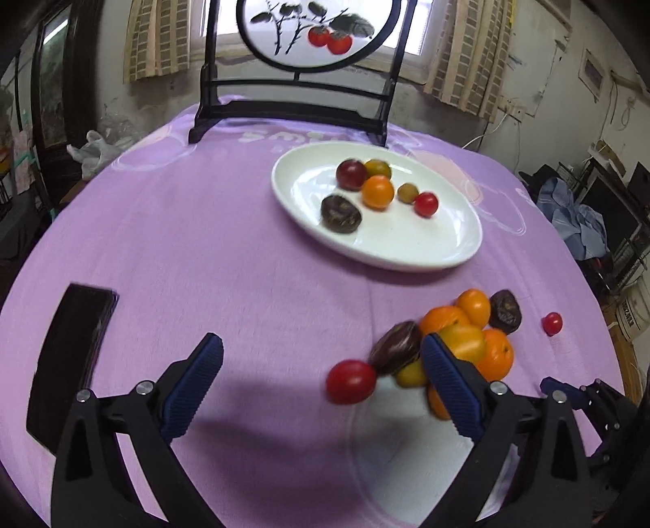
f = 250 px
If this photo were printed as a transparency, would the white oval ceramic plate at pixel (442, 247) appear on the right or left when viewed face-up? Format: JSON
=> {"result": "right"}
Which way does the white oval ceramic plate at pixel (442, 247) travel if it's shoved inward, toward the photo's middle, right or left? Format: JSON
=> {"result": "left"}
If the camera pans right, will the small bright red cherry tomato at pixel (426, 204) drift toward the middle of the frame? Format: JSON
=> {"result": "yes"}
